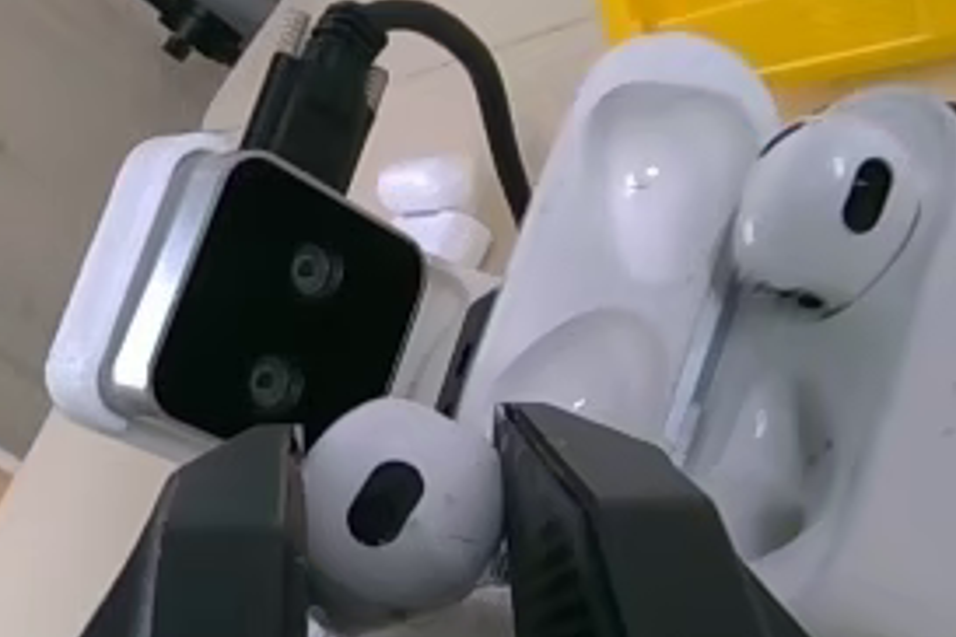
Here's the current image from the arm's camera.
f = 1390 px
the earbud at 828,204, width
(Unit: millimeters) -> That'd be about 15 mm.
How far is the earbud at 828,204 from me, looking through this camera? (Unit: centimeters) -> The camera is 12.2 cm from the earbud at 828,204.
